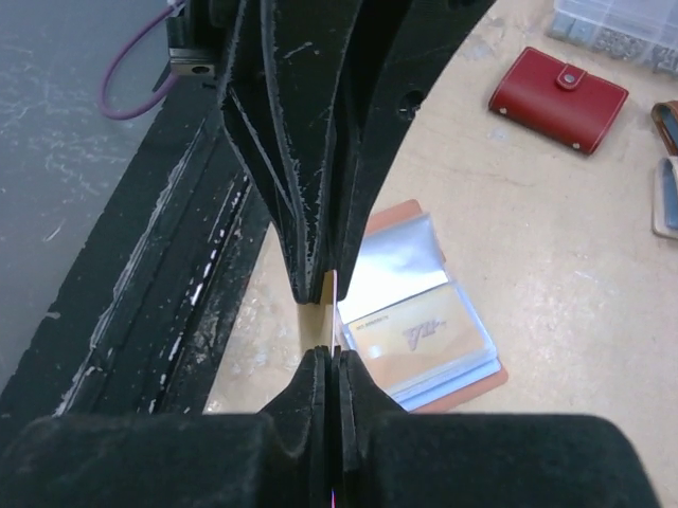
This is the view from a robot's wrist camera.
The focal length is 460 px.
### The red pouch or the tan-gold credit card at pixel <416, 336>: which one is farther away from the camera? Answer in a sentence.
The red pouch sits farther back.

### Please estimate the real-world length of the red pouch, taking its longest visible dimension. Roughly is fine. Tell me briefly.
Maybe 0.10 metres.

